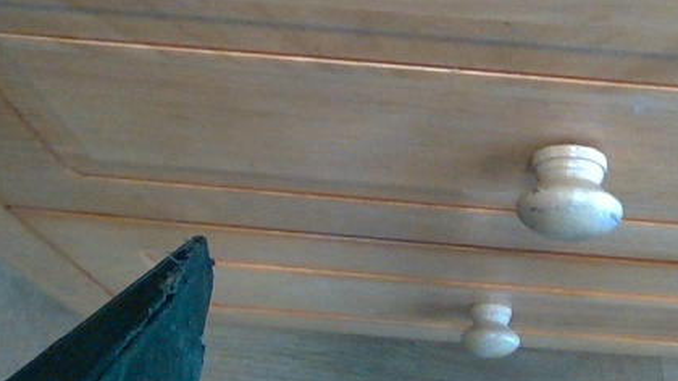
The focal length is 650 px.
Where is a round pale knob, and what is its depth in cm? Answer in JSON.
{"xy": [489, 336], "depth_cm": 27.4}
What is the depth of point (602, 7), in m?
0.11
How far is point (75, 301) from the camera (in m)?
0.34
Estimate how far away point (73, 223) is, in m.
0.23
